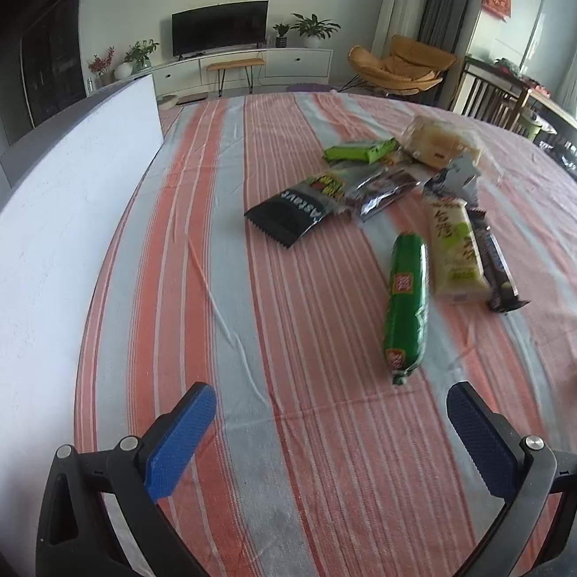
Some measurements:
Depth-wise, which is further back, the striped tablecloth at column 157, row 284 or the white pouch?
The white pouch
Jaw opening for the green sausage? Answer in centimeters.
2.2 cm
The green sausage is how far from the camera? Answer in centimeters.
14.2 cm
Where along the depth axis is the yellow-green pack, counting from the camera? Answer in centimeters.
18.0 cm
So how far away from us is the green bar in this picture? Answer in centimeters.
21.8 cm
What is the distance between the black packet at column 291, row 213 and the white pouch at column 459, row 175, measured point to point? Answer in centimeters.
14.9 cm
